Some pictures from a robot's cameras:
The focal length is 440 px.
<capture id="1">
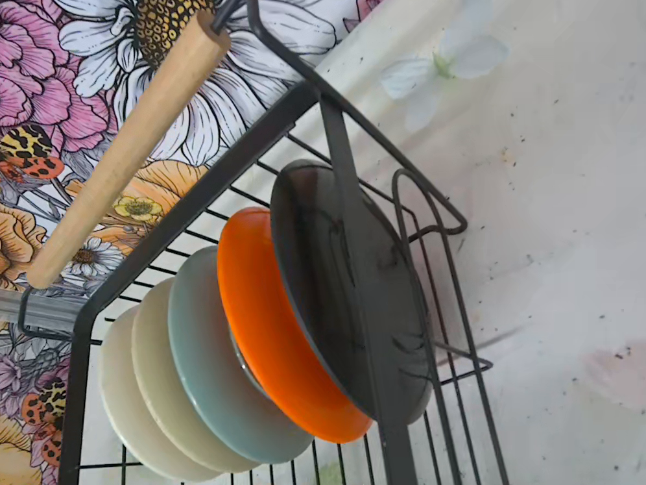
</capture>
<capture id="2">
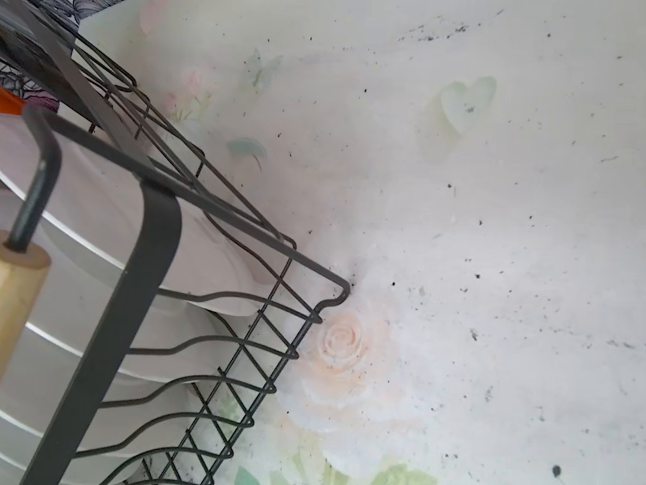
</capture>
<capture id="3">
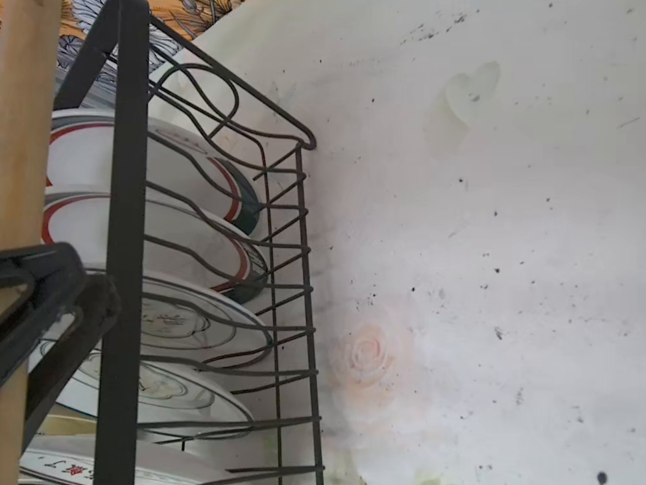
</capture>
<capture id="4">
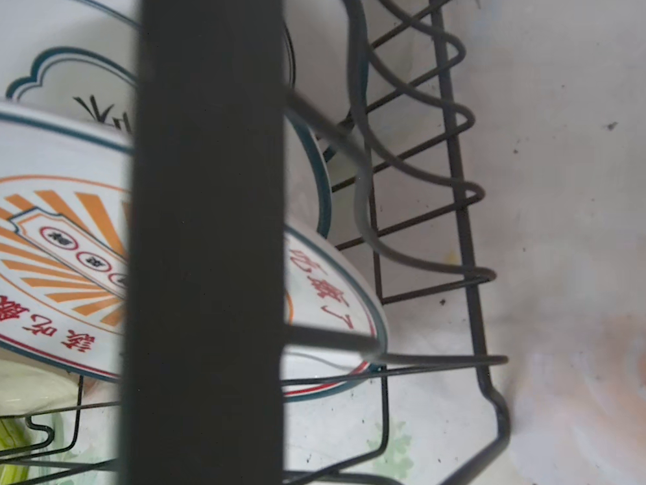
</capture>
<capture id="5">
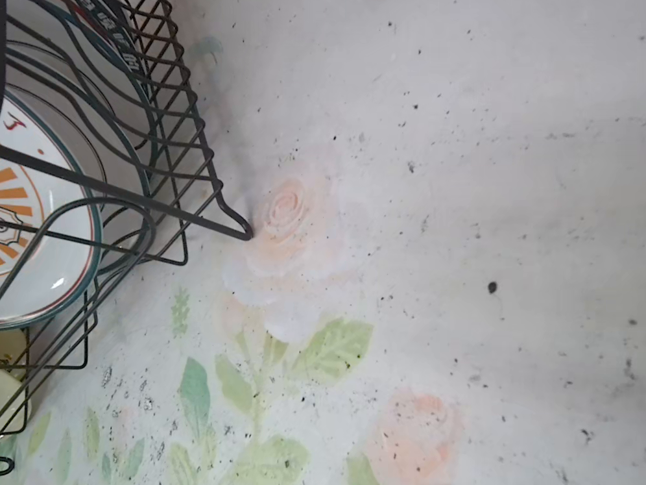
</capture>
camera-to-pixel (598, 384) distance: 0.148 meters
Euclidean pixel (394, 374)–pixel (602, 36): 0.156 meters
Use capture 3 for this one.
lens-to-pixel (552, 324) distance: 0.198 meters
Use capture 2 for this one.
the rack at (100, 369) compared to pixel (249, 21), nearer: the rack at (100, 369)
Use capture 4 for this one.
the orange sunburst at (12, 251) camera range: 0.149 meters
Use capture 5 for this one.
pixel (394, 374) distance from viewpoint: 0.198 meters
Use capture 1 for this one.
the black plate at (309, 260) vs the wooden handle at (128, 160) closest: the black plate
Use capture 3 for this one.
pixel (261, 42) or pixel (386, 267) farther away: pixel (261, 42)
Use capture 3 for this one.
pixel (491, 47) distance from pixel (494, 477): 0.218 meters
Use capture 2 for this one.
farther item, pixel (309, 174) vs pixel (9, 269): pixel (309, 174)
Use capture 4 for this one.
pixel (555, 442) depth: 0.141 meters
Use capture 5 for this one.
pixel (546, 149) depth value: 0.185 meters
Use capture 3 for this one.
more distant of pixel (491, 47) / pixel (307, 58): pixel (307, 58)
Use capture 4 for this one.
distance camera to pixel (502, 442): 0.150 meters
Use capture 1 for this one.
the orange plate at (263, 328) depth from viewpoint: 0.199 meters
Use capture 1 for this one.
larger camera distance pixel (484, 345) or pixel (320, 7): pixel (320, 7)
